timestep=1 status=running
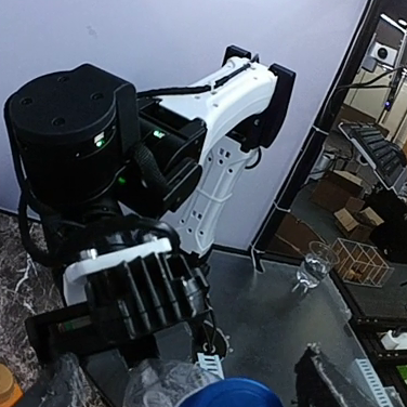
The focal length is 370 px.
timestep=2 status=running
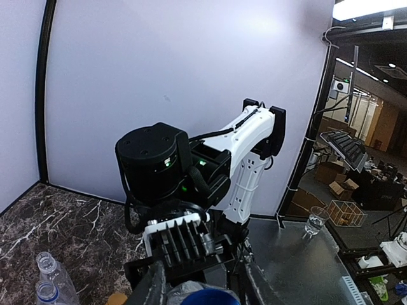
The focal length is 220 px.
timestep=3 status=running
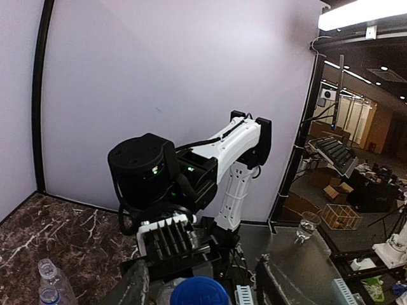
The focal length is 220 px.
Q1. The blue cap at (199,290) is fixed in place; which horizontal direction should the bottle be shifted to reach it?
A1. Right.

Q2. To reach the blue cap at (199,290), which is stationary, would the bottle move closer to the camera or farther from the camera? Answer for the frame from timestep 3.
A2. Closer.

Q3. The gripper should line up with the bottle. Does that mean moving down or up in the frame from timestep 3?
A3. Down.

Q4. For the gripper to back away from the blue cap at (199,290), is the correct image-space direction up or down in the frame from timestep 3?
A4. Up.

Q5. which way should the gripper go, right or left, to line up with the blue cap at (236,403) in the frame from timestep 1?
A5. Right.

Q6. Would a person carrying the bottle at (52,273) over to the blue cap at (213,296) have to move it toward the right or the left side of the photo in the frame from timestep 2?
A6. Right.

